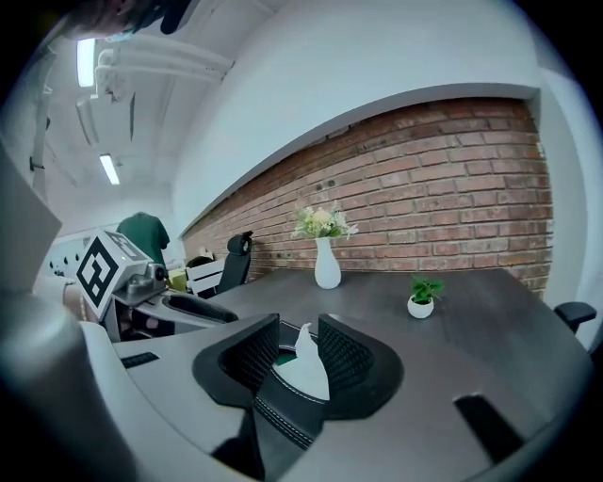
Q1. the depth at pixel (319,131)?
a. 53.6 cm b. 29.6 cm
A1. a.

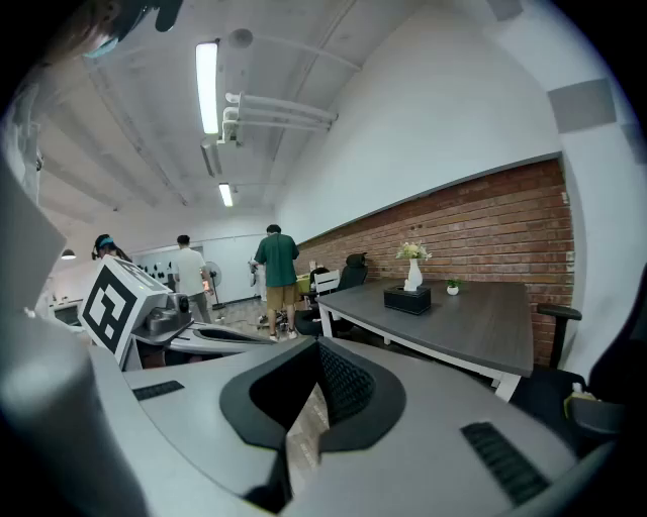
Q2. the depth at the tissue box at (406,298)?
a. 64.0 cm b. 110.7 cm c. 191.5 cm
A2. a.

